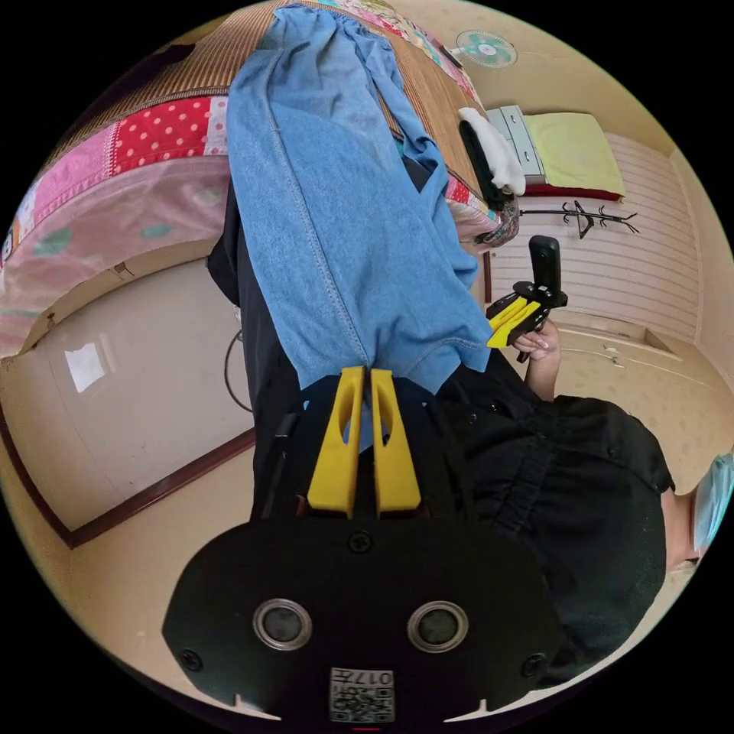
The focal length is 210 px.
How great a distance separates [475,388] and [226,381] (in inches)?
31.63

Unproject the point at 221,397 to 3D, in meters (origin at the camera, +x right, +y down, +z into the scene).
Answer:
(-0.569, 0.085, 0.692)

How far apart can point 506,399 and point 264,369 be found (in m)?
0.288

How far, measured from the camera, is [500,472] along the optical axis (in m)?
0.191

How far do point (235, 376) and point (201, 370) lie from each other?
133 mm

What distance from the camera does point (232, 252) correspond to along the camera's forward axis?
194 millimetres

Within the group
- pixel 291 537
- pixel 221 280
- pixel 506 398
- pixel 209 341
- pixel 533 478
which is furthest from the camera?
pixel 209 341

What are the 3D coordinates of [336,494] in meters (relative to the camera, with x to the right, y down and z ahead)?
(-0.011, 0.038, 0.063)

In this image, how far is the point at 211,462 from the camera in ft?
2.138

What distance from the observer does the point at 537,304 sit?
220 mm

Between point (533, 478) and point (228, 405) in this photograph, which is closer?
point (533, 478)

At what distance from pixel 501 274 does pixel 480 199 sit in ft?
6.527

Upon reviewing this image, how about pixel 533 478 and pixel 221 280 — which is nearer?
pixel 533 478

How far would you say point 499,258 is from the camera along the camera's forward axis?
1980mm

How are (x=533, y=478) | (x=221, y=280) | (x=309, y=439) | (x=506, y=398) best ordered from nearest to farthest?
(x=309, y=439) → (x=533, y=478) → (x=506, y=398) → (x=221, y=280)

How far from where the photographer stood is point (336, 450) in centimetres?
7.6

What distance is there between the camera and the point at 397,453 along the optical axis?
76 mm

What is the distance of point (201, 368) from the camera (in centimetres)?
61.3

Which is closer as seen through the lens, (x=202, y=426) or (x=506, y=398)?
(x=506, y=398)

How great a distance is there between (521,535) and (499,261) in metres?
2.686

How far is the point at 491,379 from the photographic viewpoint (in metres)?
0.284

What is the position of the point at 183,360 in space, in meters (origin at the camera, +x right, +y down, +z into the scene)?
(-0.636, -0.050, 0.559)

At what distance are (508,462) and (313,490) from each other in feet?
0.720
